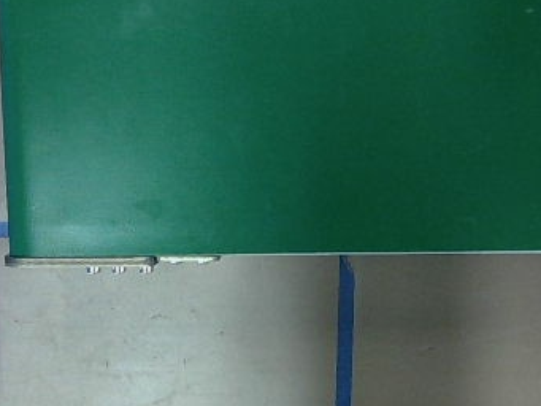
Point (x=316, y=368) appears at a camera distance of 18in.
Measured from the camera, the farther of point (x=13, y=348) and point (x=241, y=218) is point (x=13, y=348).
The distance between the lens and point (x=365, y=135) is 15in.
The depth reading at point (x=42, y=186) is 15in.
